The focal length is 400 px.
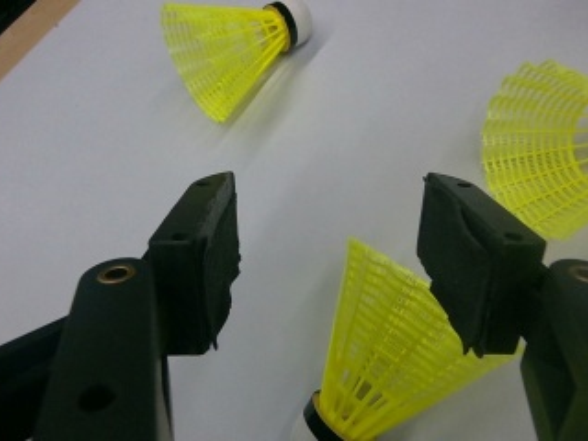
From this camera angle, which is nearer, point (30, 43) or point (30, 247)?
point (30, 247)

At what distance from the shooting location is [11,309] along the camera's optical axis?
0.717ft

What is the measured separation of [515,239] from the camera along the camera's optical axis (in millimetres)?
76

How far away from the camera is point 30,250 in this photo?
0.233 meters

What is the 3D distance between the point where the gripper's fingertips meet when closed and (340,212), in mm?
85

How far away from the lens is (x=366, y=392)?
128mm

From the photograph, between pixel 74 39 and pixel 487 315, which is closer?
pixel 487 315

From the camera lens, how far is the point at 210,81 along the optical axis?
0.749 ft

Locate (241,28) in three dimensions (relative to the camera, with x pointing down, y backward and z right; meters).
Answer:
(-0.101, -0.210, -0.027)

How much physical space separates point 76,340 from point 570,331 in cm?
7.6

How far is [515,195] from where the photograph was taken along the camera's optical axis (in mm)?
168

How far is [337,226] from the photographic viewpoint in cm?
18.9

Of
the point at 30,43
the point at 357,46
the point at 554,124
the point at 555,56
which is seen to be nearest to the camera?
the point at 554,124

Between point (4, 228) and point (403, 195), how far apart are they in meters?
0.236

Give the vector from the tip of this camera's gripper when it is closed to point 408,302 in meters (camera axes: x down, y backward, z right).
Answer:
(0.028, -0.004, 0.025)

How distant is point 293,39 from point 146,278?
19.5cm

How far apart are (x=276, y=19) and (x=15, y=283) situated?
20.7 cm

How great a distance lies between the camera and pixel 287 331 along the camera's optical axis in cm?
17.4

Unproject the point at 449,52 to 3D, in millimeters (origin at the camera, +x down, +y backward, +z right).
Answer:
(-91, -213, 84)

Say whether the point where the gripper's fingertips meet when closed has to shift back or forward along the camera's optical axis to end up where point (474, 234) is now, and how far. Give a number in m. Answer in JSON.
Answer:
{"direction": "back", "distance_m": 0.024}

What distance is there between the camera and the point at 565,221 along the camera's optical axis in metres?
0.152

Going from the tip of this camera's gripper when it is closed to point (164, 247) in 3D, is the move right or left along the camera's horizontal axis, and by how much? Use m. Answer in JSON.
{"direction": "left", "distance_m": 0.032}

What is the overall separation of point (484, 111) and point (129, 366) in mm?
195

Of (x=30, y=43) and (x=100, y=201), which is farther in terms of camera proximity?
(x=30, y=43)

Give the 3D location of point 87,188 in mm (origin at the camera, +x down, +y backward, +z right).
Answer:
(-19, -242, -124)

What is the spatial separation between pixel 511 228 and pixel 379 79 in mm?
161

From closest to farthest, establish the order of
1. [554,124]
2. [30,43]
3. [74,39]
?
1. [554,124]
2. [74,39]
3. [30,43]
